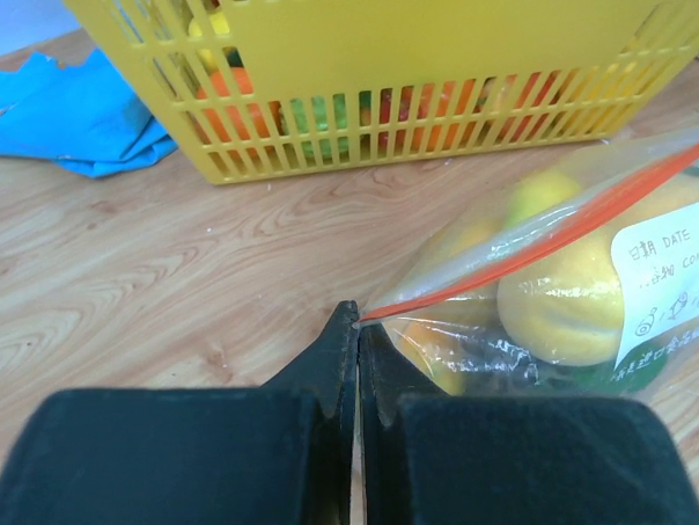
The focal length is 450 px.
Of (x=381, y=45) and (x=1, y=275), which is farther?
(x=1, y=275)

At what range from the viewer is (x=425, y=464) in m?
0.032

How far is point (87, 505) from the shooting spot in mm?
30

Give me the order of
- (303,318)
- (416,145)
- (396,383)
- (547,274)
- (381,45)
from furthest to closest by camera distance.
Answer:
(416,145) → (303,318) → (381,45) → (547,274) → (396,383)

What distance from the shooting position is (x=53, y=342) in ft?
1.153

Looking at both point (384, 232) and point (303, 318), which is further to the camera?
point (384, 232)

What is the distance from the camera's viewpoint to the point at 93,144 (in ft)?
1.281

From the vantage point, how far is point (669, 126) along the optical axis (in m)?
0.429

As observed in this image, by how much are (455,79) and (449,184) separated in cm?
11.3

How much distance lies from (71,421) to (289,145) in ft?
1.181

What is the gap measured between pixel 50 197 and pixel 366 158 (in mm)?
286

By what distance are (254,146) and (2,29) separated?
14.08 inches

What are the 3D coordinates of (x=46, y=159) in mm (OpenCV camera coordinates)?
(-284, -97, 426)

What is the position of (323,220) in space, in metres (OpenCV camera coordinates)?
(-0.022, -0.036, 0.392)

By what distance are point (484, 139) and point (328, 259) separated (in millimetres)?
169

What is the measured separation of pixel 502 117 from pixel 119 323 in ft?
1.129

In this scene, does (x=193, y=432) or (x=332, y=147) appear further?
(x=332, y=147)

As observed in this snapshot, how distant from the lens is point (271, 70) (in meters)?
0.278

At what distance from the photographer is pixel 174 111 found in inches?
11.86

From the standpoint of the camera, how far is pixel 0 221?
39.8cm

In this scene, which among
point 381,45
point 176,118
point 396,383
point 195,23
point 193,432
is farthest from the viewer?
point 176,118

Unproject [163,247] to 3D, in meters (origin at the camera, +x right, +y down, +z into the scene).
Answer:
(-0.157, -0.013, 0.385)

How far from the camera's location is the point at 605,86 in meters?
0.337
